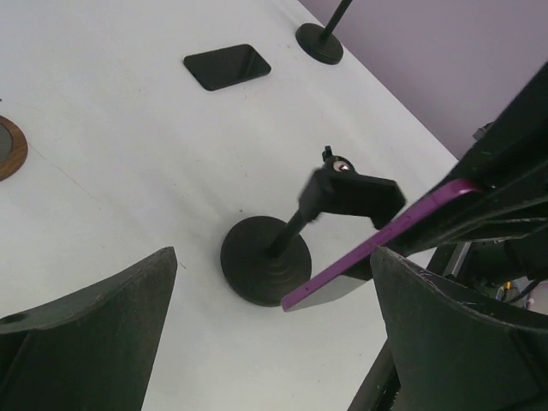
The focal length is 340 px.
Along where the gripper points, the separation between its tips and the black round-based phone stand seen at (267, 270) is 11.0 cm.
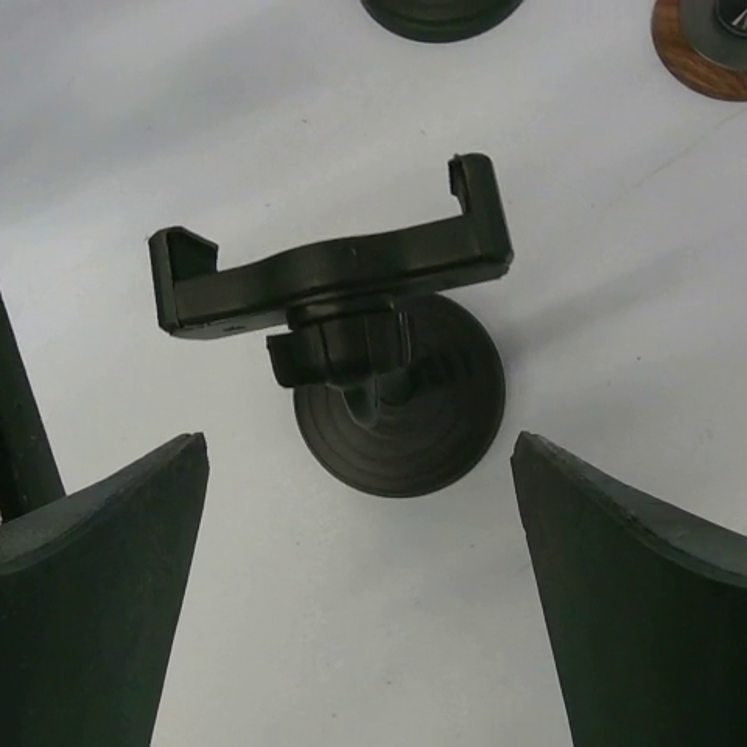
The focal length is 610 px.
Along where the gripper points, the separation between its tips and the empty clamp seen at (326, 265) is 1.3 cm.
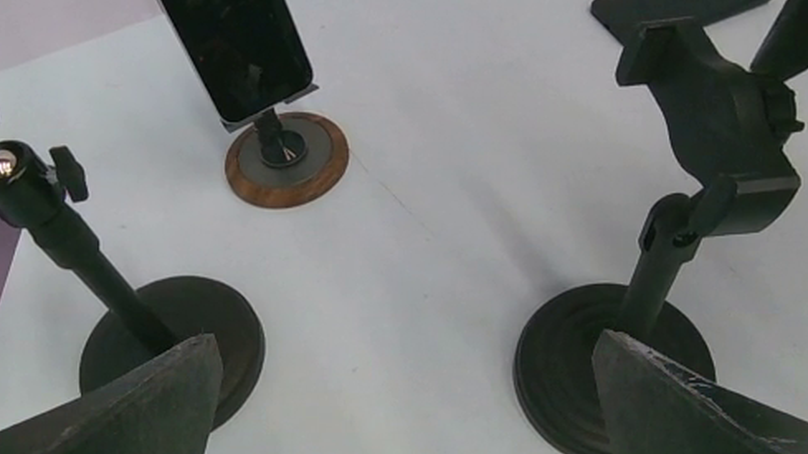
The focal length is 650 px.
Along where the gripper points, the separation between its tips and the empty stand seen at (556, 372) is 10.9 cm.
